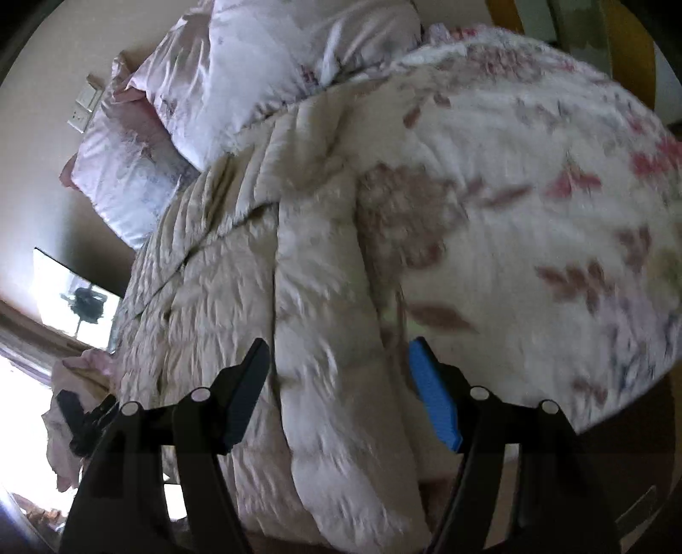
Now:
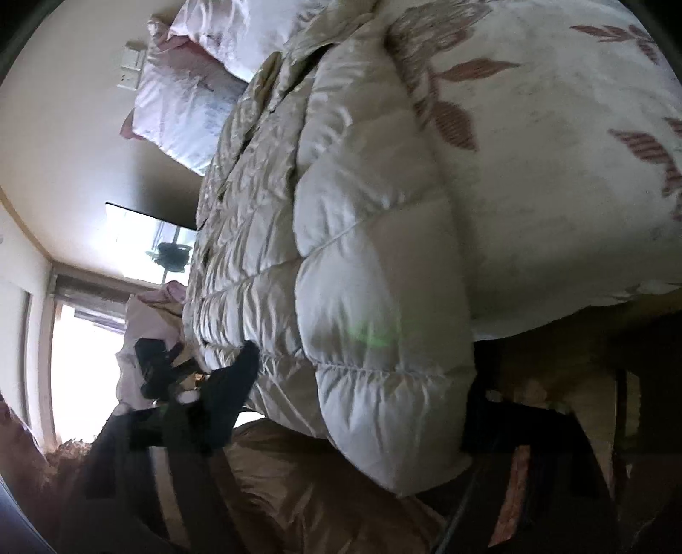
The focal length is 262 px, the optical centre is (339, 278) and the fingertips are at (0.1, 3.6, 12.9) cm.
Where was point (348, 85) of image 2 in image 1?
[326, 305]
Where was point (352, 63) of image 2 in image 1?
[328, 264]
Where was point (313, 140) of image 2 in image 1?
[294, 358]
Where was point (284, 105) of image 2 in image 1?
[241, 253]
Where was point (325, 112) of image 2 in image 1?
[305, 333]
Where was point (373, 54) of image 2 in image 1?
[349, 258]
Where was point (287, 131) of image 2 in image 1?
[254, 310]
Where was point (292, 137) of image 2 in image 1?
[263, 325]
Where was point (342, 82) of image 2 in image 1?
[318, 291]
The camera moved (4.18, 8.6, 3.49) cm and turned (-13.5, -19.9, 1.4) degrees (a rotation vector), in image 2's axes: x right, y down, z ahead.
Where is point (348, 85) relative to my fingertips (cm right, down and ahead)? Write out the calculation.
Match in image 1: (326, 305)
Lens distortion: too large to triangulate
Depth ≈ 12.0 cm
Right of the camera ≈ 0.5 cm
Down from the camera ≈ -11.0 cm
Offset = (right, down, depth) - fingertips = (0.5, -11.0, 12.0) - (0.1, 3.6, 12.9) = (0.4, -14.6, -0.9) cm
Would the fingertips close on that exact spot? no
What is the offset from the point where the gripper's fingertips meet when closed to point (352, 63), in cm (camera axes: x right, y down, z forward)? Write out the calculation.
Match in image 1: (328, 264)
Lens distortion: too large to triangulate
Depth ≈ 12.5 cm
Right of the camera ≈ 0.8 cm
Down from the camera ≈ -13.7 cm
Offset = (right, down, depth) - fingertips = (0.8, -13.7, 12.5) - (0.1, 3.6, 12.9) = (0.7, -17.3, -0.4) cm
Would the fingertips close on that exact spot? no
